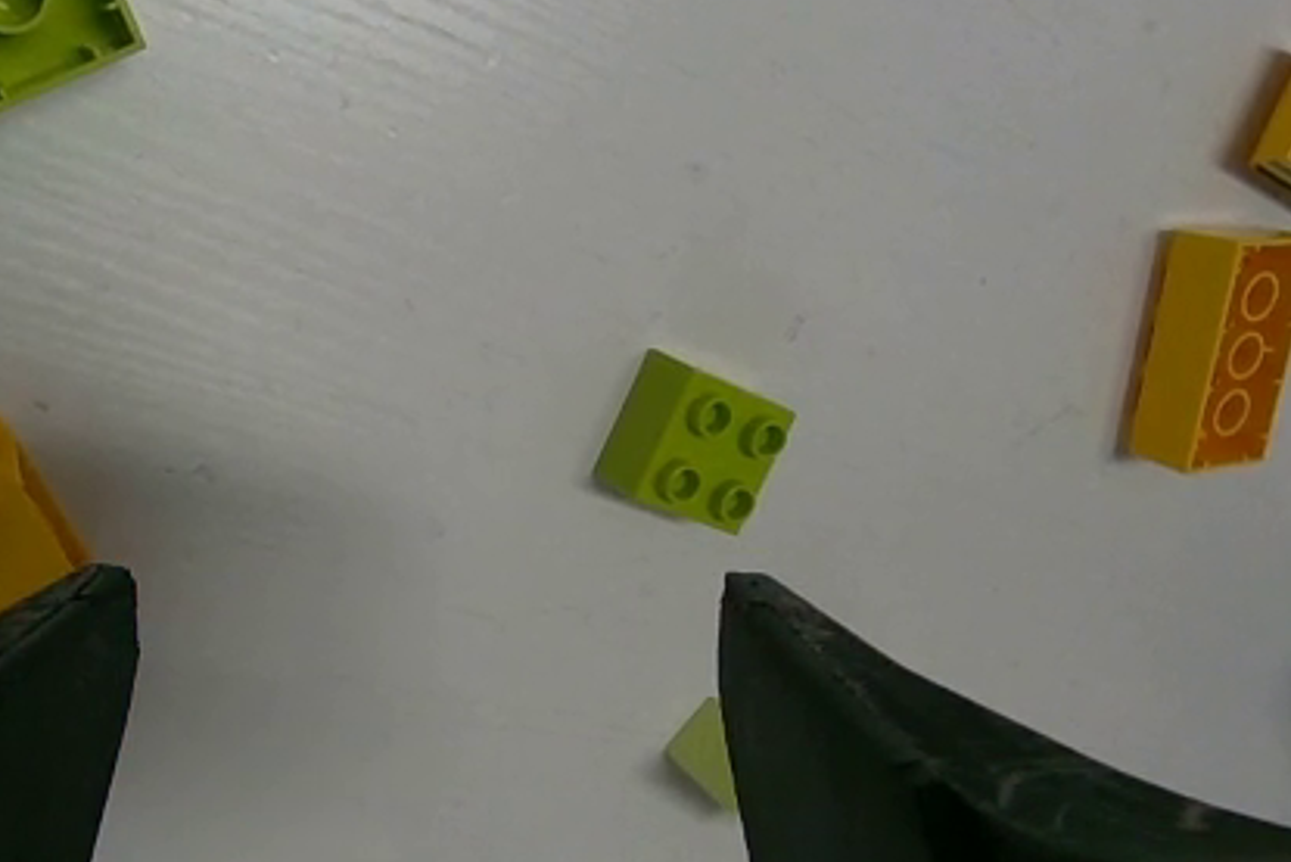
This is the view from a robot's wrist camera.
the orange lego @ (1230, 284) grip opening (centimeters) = 4
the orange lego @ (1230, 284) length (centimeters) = 6
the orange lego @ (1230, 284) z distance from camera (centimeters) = 31
